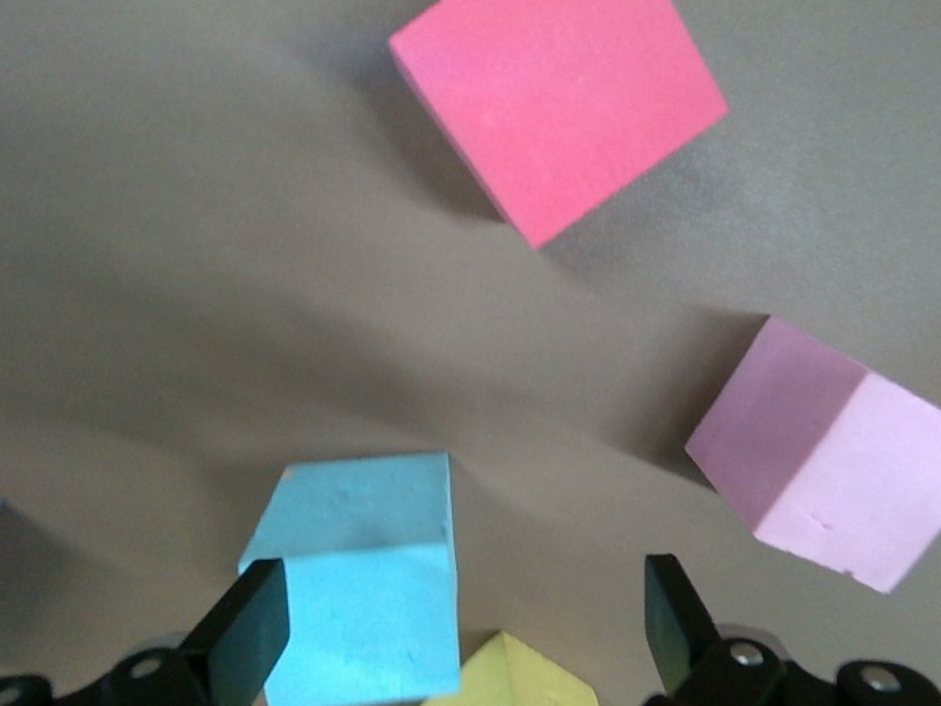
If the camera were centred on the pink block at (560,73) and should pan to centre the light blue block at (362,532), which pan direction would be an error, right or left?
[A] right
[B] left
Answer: [A]
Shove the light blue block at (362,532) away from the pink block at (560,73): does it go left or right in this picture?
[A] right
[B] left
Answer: [B]
